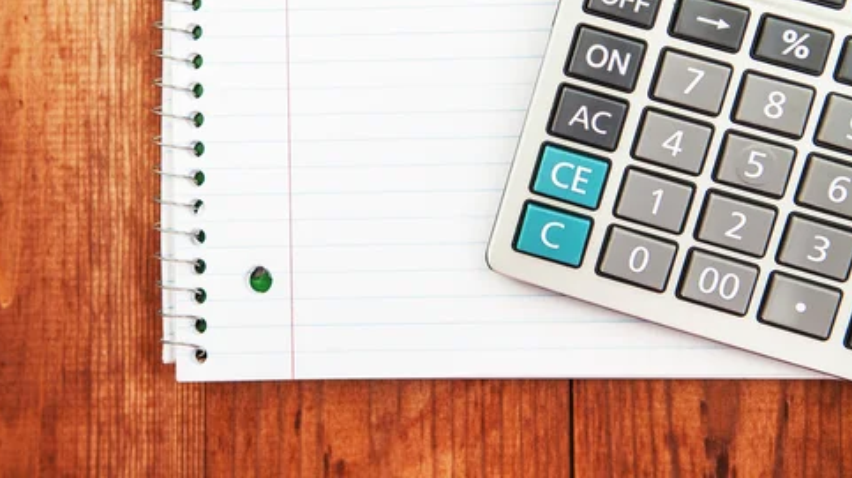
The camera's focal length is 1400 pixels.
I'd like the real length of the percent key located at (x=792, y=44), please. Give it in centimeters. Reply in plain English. 1.9 centimetres end to end.
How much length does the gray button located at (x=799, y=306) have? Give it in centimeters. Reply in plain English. Maybe 2.0 centimetres.
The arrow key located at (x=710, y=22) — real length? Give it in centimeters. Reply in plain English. Probably 1.9 centimetres.
